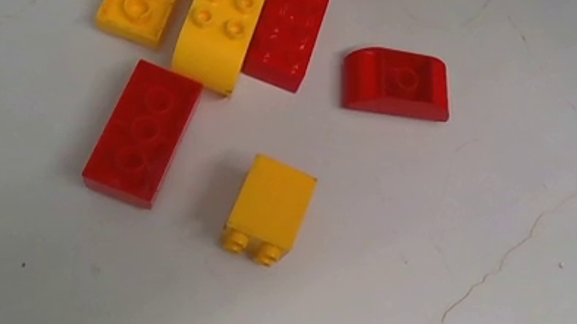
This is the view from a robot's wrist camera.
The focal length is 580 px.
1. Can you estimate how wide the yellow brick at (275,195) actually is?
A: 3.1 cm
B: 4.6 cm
A
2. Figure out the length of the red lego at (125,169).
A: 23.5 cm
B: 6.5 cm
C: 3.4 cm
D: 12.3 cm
B
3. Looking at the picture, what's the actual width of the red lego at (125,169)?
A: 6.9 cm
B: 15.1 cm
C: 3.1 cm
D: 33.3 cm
C
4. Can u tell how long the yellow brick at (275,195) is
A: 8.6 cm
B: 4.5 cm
B
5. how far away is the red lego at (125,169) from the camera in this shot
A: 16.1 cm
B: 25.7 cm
B
